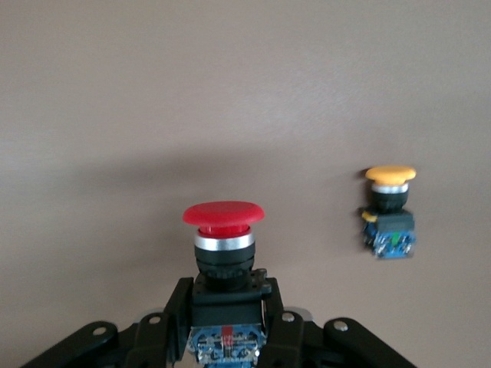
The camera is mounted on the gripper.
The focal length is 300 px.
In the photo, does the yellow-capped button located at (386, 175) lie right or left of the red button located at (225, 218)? right
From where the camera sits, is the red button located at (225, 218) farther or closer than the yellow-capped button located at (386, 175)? closer
